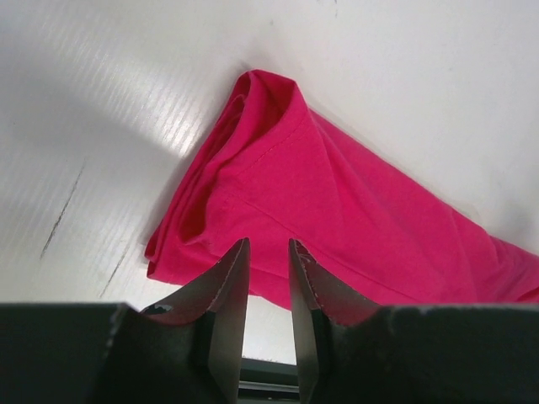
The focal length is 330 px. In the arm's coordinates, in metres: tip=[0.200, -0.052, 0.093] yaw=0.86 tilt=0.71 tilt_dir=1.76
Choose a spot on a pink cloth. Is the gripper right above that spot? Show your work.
Pink cloth: at (275, 176)
Spot straight below the gripper: (216, 199)
Gap right in the picture: about 0.043 m
Gap up in the picture: about 0.010 m
Picture right, in the arm's axes = (cos(yaw), sin(yaw)) = (cos(0.86), sin(0.86)) = (0.652, 0.758)
Picture up, in the arm's axes = (-sin(yaw), cos(yaw)) = (-0.758, 0.652)
Move = gap right * picture right + gap up * picture up = 0.043 * (0.652, 0.758) + 0.010 * (-0.758, 0.652) = (0.020, 0.039) m
Goal = tip + move = (0.200, -0.052) + (0.020, 0.039) = (0.220, -0.013) m
Length of the move = sqrt(0.020^2 + 0.039^2) = 0.044 m
Lined up (within 0.02 m)? 0.044 >= 0.02, so no
